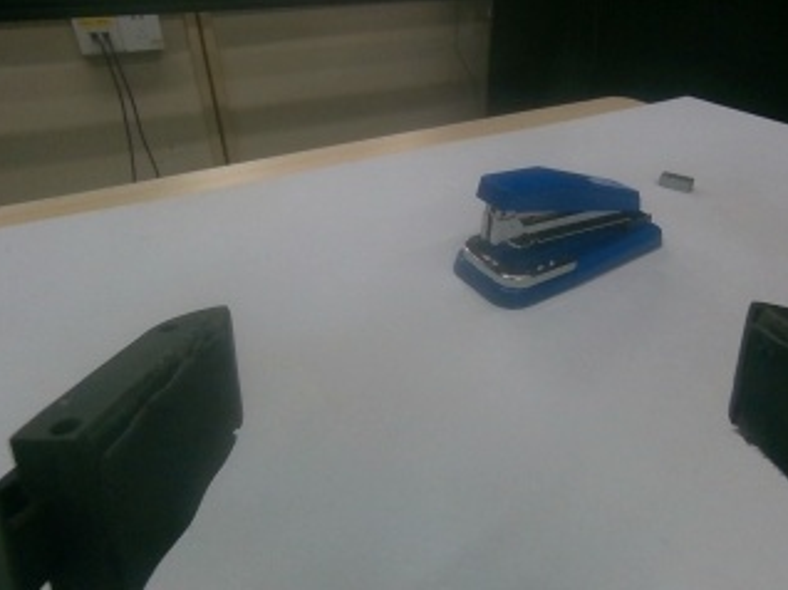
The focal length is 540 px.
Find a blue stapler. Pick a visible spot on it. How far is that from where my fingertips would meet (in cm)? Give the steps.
Where the fingertips would meet: pixel (477, 328), depth: about 11.4 cm
Blue stapler: pixel (568, 226), depth: about 30.8 cm
Forward = object depth - fingertip depth = 30.8 - 11.4 = 19.4 cm
Right of the fingertips: about 6.9 cm
Down from the fingertips: about -4.5 cm
Distance = sqrt(forward^2 + right^2 + down^2) = sqrt(19.4^2 + 6.9^2 + (-4.5)^2) = 21.1 cm
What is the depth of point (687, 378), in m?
0.244
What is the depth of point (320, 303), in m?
0.287
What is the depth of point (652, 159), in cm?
46.6
